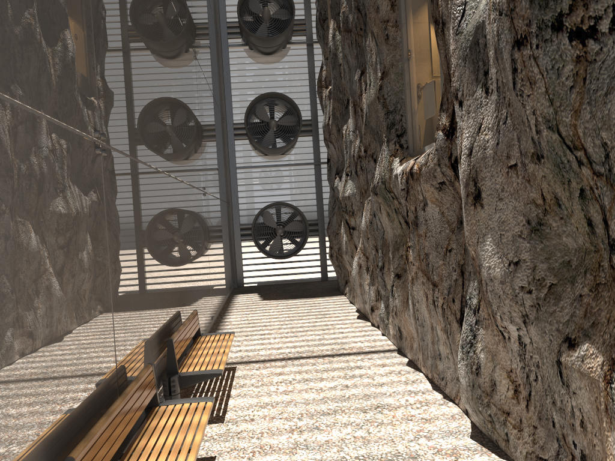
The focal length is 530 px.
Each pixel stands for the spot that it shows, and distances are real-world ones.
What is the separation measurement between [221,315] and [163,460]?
793 cm

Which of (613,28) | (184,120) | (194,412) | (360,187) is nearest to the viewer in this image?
(613,28)

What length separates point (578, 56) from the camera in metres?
2.76

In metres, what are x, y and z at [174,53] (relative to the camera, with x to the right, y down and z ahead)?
(-1.85, -2.46, 7.42)

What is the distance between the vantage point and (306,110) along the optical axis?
16078 millimetres

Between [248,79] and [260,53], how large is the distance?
33.2 inches

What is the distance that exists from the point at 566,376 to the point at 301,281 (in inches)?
522

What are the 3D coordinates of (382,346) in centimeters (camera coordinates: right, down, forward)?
(109, 167, 769)

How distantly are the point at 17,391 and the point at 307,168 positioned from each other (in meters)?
14.2

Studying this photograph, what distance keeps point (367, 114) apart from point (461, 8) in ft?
12.6

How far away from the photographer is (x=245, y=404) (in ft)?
18.2

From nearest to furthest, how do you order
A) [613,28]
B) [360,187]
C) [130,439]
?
[613,28], [130,439], [360,187]

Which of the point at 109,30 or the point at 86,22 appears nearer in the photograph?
the point at 86,22

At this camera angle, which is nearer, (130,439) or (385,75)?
(130,439)

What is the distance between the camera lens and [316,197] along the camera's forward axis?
16311 millimetres

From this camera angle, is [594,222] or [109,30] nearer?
[594,222]

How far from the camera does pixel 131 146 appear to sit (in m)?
4.68

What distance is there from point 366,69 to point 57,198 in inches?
266

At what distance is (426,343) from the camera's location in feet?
19.6

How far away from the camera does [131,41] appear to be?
496cm

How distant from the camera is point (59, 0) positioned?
3185mm

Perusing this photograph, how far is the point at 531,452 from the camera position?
3.75 metres

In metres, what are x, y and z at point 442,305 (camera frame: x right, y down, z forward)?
(1.34, 0.74, 5.26)
